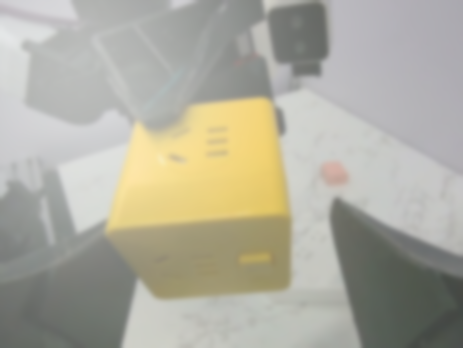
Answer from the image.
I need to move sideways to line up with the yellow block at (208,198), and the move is 0.009m to the left.
